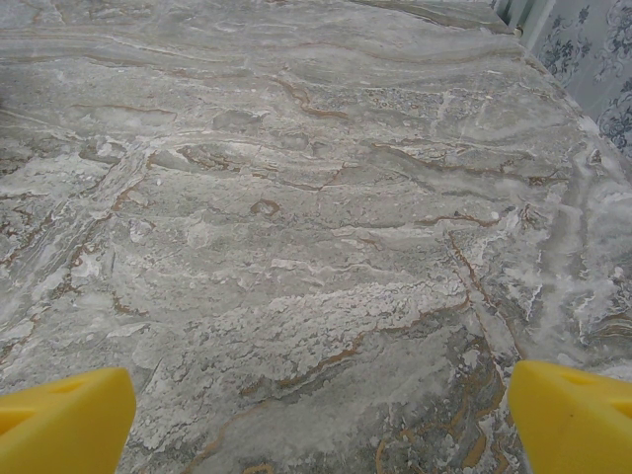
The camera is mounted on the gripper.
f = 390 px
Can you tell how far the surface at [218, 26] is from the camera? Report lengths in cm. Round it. From the lens, the surface at [218, 26] is about 32 centimeters away.
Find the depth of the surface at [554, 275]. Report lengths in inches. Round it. From the lens, the surface at [554, 275] is about 7 inches away.
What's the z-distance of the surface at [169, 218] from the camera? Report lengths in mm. Measured from the camera, the surface at [169, 218] is 196 millimeters away.
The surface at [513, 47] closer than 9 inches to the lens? no
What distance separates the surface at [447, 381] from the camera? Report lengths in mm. From where the picture was taken, the surface at [447, 381] is about 153 millimeters away.
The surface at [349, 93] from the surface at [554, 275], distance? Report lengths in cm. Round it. The estimated distance from the surface at [554, 275] to the surface at [349, 93] is 18 centimeters.
